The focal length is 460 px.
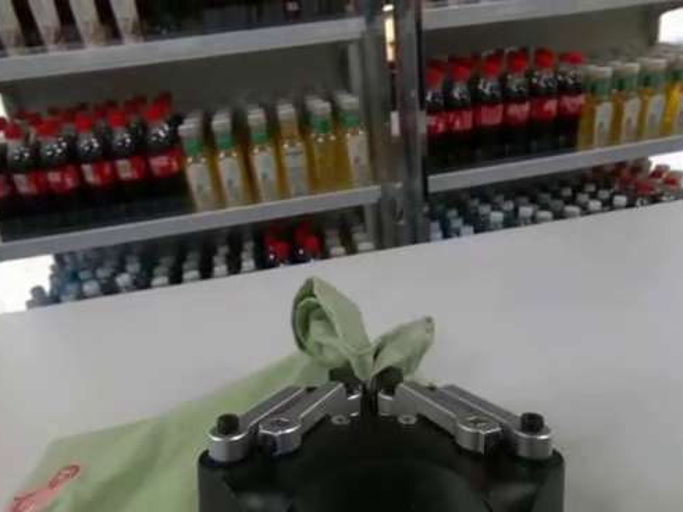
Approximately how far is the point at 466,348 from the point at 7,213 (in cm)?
104.5

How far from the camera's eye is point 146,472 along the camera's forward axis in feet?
0.969

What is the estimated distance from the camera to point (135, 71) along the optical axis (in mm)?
1185

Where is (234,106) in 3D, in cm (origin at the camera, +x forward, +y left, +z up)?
(115.8, 27.3, 38.0)

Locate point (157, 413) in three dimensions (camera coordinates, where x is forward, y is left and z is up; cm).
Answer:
(35.0, 14.2, -12.2)

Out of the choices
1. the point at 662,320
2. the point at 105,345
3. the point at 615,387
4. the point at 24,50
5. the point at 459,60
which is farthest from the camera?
the point at 459,60

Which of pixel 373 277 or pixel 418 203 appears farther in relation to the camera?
pixel 418 203

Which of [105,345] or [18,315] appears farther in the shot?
[18,315]

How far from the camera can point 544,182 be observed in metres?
1.412

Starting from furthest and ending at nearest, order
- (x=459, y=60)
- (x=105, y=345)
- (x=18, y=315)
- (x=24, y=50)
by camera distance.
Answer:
(x=459, y=60)
(x=24, y=50)
(x=18, y=315)
(x=105, y=345)

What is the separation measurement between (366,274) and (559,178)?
114.4 centimetres

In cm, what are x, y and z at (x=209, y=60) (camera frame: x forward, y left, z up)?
(121.0, 35.3, 52.1)

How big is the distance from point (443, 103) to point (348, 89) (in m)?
0.361

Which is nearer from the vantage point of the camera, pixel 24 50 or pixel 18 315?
pixel 18 315

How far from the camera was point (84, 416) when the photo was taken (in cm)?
35.3

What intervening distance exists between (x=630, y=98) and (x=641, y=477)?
1.145 metres

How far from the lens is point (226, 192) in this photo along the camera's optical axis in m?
1.040

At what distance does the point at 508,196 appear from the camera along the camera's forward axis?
1.368 meters

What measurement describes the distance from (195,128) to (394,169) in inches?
17.42

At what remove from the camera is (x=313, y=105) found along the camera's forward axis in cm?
103.0

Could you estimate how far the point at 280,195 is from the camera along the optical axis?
3.483 feet

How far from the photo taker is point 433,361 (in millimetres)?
374

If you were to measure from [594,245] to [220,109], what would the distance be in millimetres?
915
